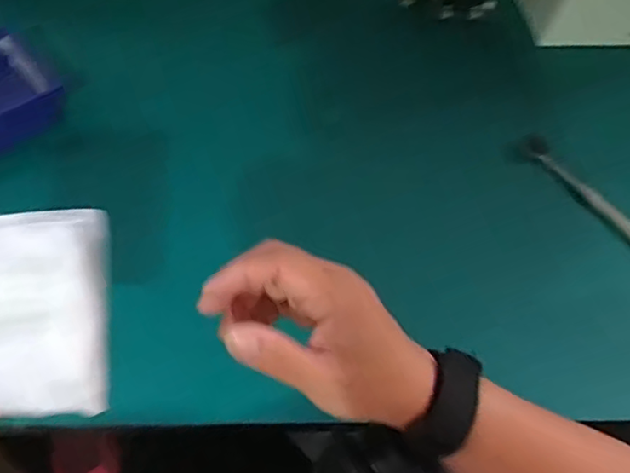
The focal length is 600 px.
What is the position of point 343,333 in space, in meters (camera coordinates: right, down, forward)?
(0.012, 0.046, 0.289)

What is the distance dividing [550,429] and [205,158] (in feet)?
1.713

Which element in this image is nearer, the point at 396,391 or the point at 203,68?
the point at 396,391

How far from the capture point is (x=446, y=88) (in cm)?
65.5

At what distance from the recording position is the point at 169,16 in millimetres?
709

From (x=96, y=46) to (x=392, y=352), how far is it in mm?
598

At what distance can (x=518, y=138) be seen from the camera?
586 mm

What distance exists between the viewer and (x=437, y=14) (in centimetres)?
68.7

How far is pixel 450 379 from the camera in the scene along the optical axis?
1.040ft

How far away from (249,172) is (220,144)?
0.050 m

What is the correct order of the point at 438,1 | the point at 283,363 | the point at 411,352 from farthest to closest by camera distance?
the point at 438,1
the point at 411,352
the point at 283,363

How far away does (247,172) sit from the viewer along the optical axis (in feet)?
2.397

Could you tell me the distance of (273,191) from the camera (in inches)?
28.34

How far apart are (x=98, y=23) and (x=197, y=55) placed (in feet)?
0.434

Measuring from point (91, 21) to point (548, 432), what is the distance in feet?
2.157

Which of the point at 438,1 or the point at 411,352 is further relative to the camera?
the point at 438,1

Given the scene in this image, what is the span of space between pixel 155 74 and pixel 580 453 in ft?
1.980

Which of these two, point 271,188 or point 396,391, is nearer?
point 396,391

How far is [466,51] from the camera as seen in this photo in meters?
0.669

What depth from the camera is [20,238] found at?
262mm

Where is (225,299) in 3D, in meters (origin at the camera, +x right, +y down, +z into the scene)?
(-0.045, 0.031, 0.292)

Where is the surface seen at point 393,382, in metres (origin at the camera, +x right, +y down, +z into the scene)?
(0.036, 0.071, 0.298)

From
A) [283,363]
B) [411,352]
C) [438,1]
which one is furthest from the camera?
[438,1]
